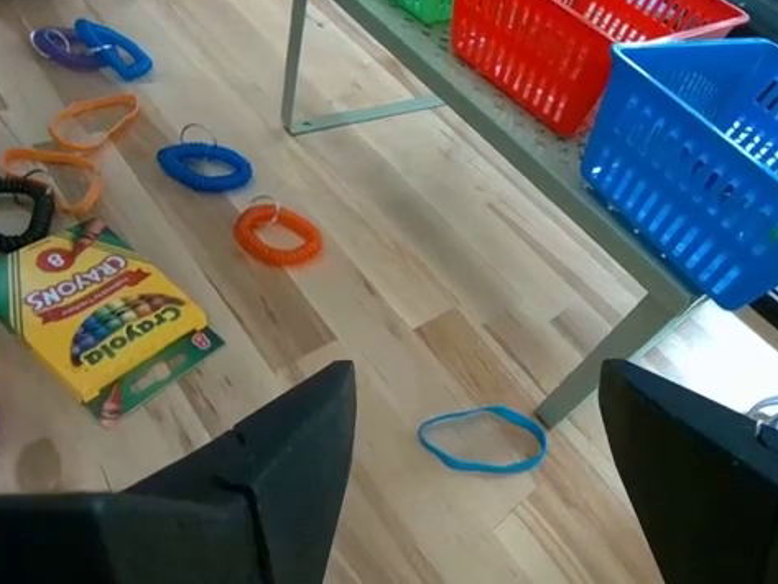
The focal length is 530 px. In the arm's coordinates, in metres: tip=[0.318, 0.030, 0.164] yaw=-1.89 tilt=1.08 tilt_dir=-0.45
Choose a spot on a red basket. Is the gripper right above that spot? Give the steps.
Red basket: at (532, 38)
Spot straight below the gripper: (368, 576)
Offset right in the picture ≈ 0.038 m
Offset up in the picture ≈ 0.199 m
Picture right, in the arm's axes = (cos(yaw), sin(yaw)) = (cos(-1.89), sin(-1.89)) = (-0.314, -0.949)
Picture up, in the arm's axes = (-sin(yaw), cos(yaw)) = (0.949, -0.314)
Move = offset right * picture right + offset up * picture up = 0.038 * (-0.314, -0.949) + 0.199 * (0.949, -0.314) = (0.177, -0.099) m
Target = tip + move = (0.318, 0.030) + (0.177, -0.099) = (0.495, -0.069) m
Distance to move = sqrt(0.177^2 + (-0.099)^2) = 0.203 m
Lined up (within 0.02 m)? 0.203 >= 0.02, so no
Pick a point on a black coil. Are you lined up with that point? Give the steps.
Black coil: at (2, 186)
Spot straight below the gripper: (368, 576)
Offset right in the picture ≈ -0.243 m
Offset up in the picture ≈ 0.193 m
Picture right, in the arm's axes = (cos(yaw), sin(yaw)) = (cos(-1.89), sin(-1.89)) = (-0.314, -0.949)
Picture up, in the arm's axes = (-sin(yaw), cos(yaw)) = (0.949, -0.314)
Move = offset right * picture right + offset up * picture up = -0.243 * (-0.314, -0.949) + 0.193 * (0.949, -0.314) = (0.259, 0.170) m
Target = tip + move = (0.318, 0.030) + (0.259, 0.170) = (0.577, 0.200) m
Distance to move = sqrt(0.259^2 + 0.170^2) = 0.310 m
Lined up (within 0.02 m)? 0.310 >= 0.02, so no
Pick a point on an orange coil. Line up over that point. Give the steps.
Orange coil: at (257, 216)
Spot straight below the gripper: (368, 576)
Offset right in the picture ≈ -0.097 m
Offset up in the picture ≈ 0.212 m
Picture right, in the arm's axes = (cos(yaw), sin(yaw)) = (cos(-1.89), sin(-1.89)) = (-0.314, -0.949)
Picture up, in the arm's axes = (-sin(yaw), cos(yaw)) = (0.949, -0.314)
Move = offset right * picture right + offset up * picture up = -0.097 * (-0.314, -0.949) + 0.212 * (0.949, -0.314) = (0.232, 0.025) m
Target = tip + move = (0.318, 0.030) + (0.232, 0.025) = (0.550, 0.055) m
Distance to move = sqrt(0.232^2 + 0.025^2) = 0.233 m
Lined up before moving (within 0.02 m)? 0.233 >= 0.02, so no
